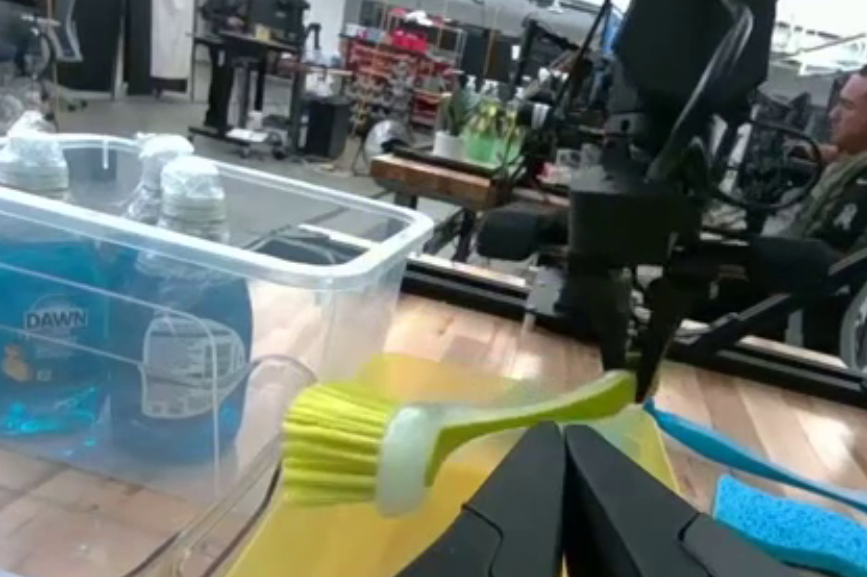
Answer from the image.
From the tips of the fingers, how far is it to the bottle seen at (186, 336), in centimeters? 29.3
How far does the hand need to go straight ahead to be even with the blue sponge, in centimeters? 27.3
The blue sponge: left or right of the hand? right
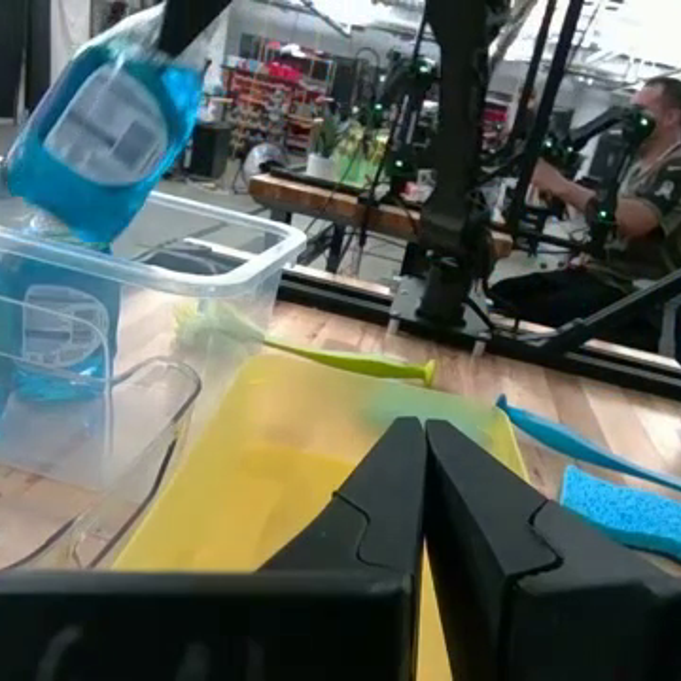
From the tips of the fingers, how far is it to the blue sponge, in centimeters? 38.9
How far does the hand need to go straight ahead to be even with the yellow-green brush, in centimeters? 24.7
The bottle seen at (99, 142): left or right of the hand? left
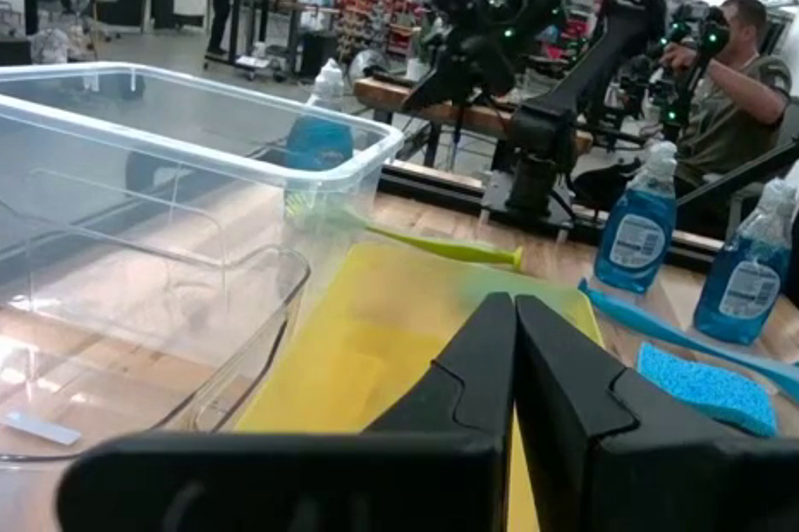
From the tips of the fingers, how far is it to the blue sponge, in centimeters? 39.5
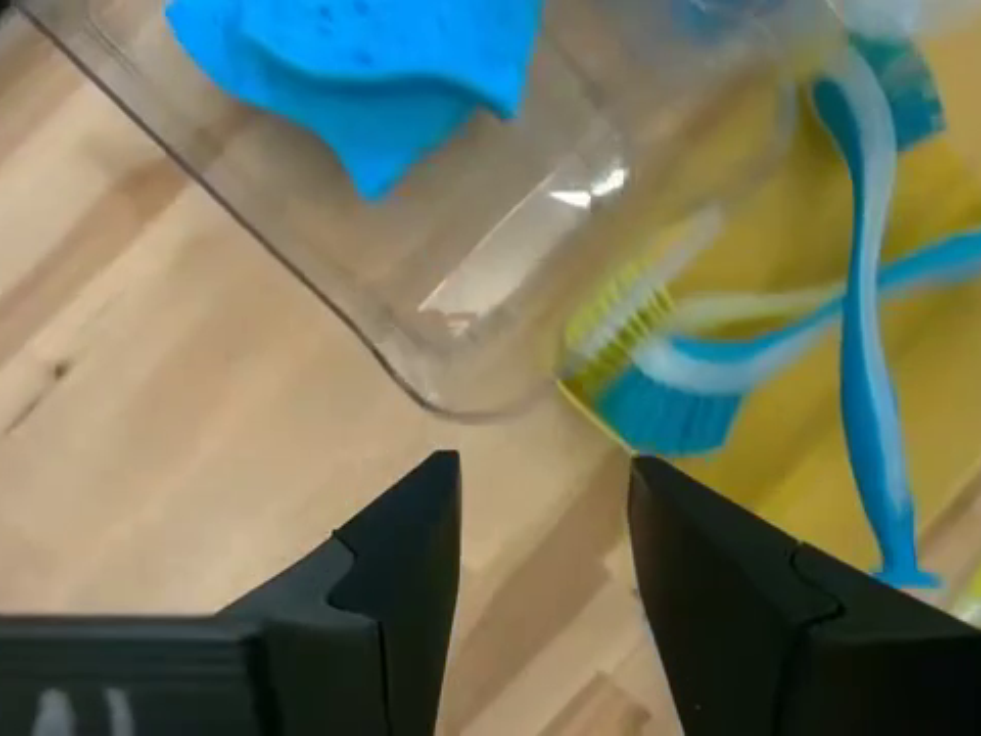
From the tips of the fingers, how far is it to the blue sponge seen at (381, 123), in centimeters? 21.0
